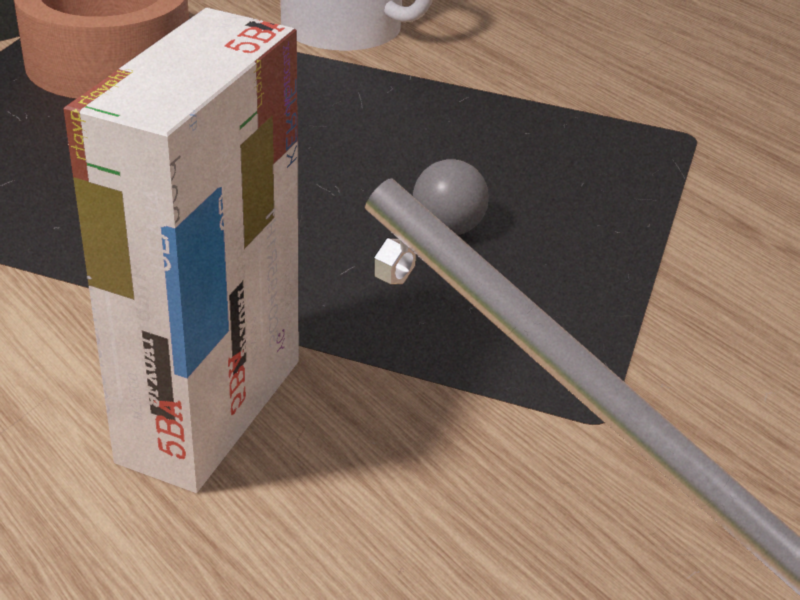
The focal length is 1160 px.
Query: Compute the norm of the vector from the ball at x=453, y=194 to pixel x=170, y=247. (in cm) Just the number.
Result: 22.7
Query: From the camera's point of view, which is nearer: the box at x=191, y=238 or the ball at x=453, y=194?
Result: box
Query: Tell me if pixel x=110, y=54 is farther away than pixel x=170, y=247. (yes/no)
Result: yes
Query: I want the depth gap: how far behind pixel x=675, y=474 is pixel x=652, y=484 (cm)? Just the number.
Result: 23.3
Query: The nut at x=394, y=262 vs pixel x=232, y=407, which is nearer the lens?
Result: nut at x=394, y=262
